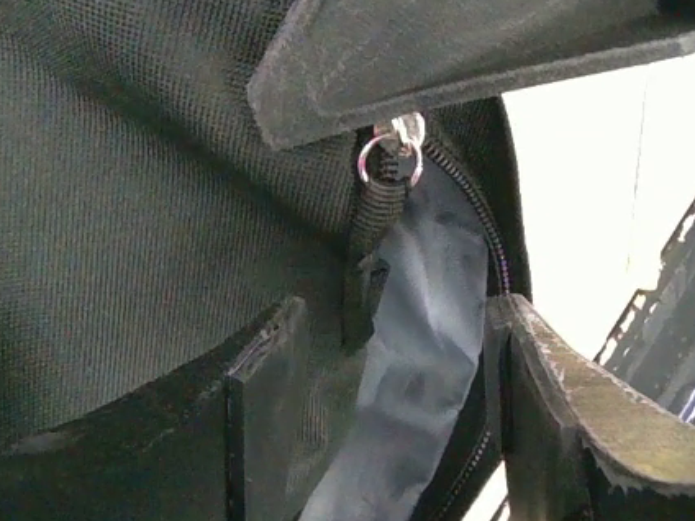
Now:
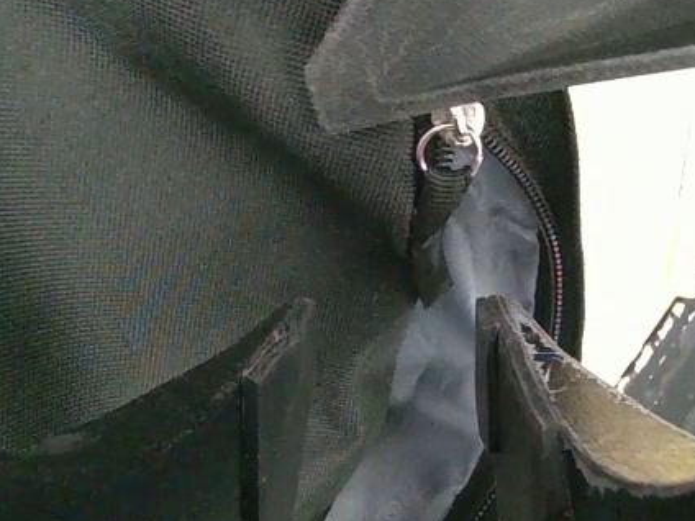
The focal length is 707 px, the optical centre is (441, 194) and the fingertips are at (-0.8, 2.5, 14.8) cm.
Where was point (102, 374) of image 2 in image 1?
[68, 395]
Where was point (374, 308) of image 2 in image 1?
[331, 316]
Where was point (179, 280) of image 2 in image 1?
[137, 298]
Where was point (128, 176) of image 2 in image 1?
[82, 197]
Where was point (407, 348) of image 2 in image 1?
[368, 351]
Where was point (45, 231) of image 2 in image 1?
[1, 255]
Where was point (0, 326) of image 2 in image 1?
out of view
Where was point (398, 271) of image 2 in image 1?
[352, 279]
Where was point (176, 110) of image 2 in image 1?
[125, 132]
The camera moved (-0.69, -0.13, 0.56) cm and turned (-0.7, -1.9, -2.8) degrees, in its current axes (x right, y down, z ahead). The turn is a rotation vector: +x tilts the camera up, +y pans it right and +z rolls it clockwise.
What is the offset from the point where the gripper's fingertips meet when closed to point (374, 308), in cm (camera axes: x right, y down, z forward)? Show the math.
Same point in image 1: (331, 316)
Lens distortion: small
With the camera's turn undone = (331, 316) rotated by (0.7, 1.9, 2.8) degrees = (350, 302)
Shift in x = 350 − 374 = -24 px
Pixels from centre = 350 − 441 = -91 px
Depth = (focal length × move right − pixels from centre × move ahead) ÷ shift = (707 × (-0.69) − (-91) × 0.56) ÷ (-24) = (-487.83 − (-50.96)) ÷ (-24) = -436.87 ÷ (-24) = 18.2 cm
Right of the camera = (x − centre x) × depth ÷ focal length = (374 − 441) × 18.2 ÷ 707 = -1.7 cm
Down from the camera = (y − centre y) × depth ÷ focal length = (308 − 194) × 18.2 ÷ 707 = 2.9 cm
From the fingertips = (right, down, depth) − fingertips = (-1.7, 2.9, 18.2) − (-0.8, 2.5, 14.8) = (-0.9, 0.4, 3.4) cm
Between the fingers? no
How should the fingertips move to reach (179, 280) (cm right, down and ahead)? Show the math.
Same point in image 1: (137, 298)
Lens distortion: small, but the parallax is too slight for a reliable depth
Estimated depth ≈ 16.7 cm
Right of the camera = (x − centre x) × depth ÷ focal length = (179 − 441) × 16.7 ÷ 707 = -6.2 cm
Down from the camera = (y − centre y) × depth ÷ focal length = (280 − 194) × 16.7 ÷ 707 = 2.0 cm
From the fingertips = (right, down, depth) − fingertips = (-6.2, 2.0, 16.7) − (-0.8, 2.5, 14.8) = (-5.4, -0.5, 1.9) cm
Between the fingers? no
